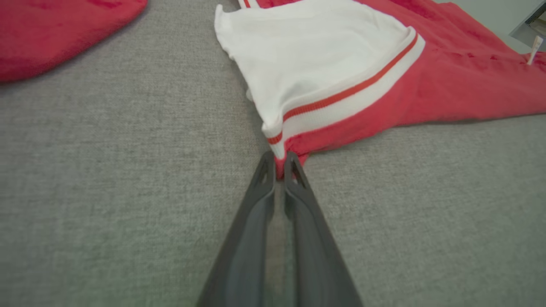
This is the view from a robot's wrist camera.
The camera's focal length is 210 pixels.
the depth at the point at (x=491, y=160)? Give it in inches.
5.2 in
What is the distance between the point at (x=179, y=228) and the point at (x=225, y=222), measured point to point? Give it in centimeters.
1.7 cm
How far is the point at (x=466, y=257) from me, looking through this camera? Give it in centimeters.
9.8 cm
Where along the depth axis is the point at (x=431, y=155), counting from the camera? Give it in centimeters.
12.3 cm
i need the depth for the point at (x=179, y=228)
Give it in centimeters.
8.0 cm
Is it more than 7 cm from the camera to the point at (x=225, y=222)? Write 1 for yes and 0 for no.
1
